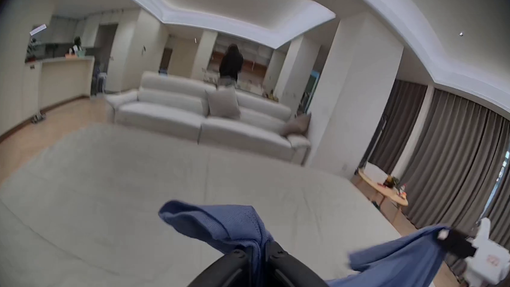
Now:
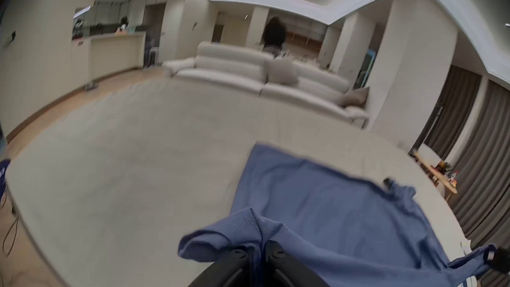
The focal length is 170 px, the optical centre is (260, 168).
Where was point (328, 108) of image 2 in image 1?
[269, 140]
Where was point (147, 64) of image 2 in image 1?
[95, 91]
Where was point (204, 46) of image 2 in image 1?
[148, 76]
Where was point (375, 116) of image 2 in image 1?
[317, 143]
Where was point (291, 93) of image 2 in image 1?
[232, 127]
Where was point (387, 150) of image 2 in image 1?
[326, 186]
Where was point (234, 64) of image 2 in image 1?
[176, 97]
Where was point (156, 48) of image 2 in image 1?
[105, 74]
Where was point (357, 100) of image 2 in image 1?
[299, 128]
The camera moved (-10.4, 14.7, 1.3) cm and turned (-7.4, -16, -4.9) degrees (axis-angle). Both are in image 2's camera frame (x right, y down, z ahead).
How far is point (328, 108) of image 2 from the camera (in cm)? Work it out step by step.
Same point in image 1: (269, 140)
Lens distortion: too large to triangulate
Depth by eye ≈ 181.5 cm
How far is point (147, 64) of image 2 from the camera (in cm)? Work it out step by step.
Same point in image 1: (95, 91)
Lens distortion: too large to triangulate
Depth by eye ≈ 347.6 cm
